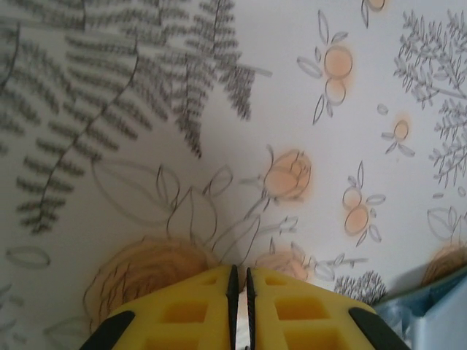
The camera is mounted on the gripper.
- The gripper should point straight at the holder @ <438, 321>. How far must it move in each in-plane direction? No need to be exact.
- 9cm to the right and 4cm down should do it.
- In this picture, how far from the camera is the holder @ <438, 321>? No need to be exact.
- Roughly 12cm.
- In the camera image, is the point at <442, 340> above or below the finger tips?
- In the camera image, the point at <442, 340> is below the finger tips.
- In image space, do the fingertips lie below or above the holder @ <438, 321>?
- In the photo, the fingertips are above the holder @ <438, 321>.
